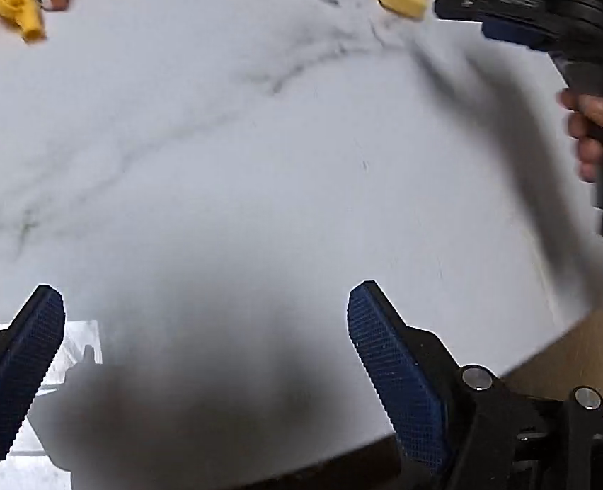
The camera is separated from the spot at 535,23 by 0.198 metres.
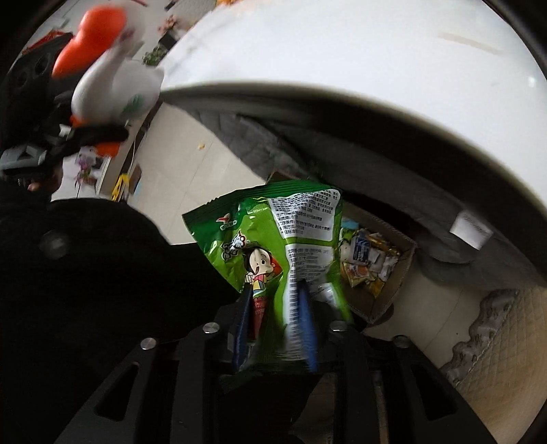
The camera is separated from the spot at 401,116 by 0.079 metres.
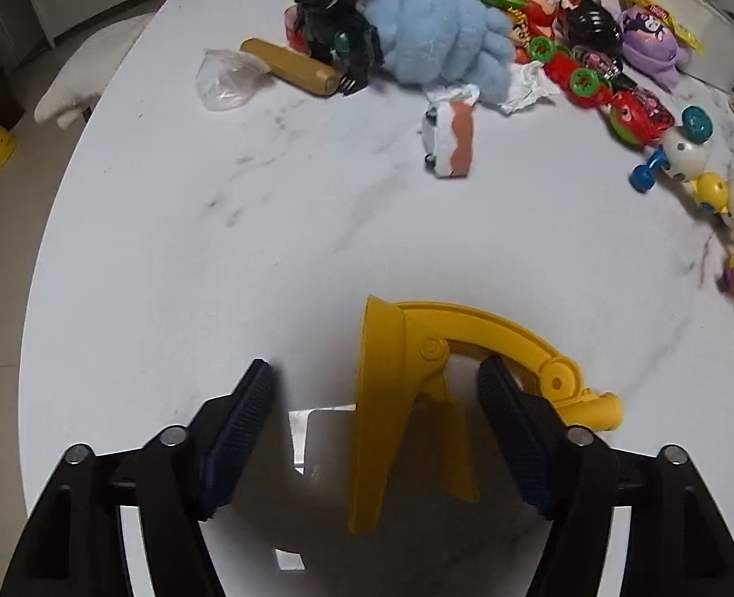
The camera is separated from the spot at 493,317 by 0.115 metres.
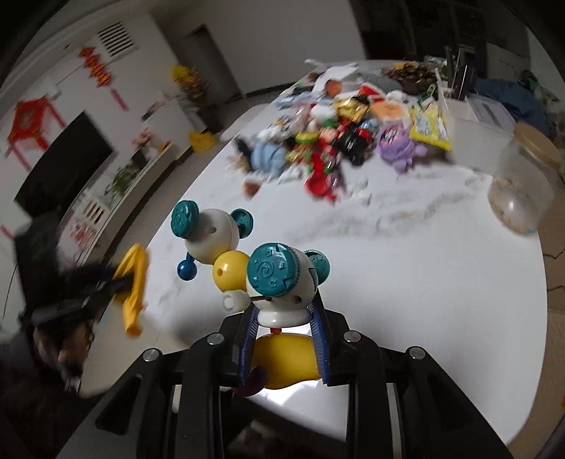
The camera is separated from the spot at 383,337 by 0.215 metres.
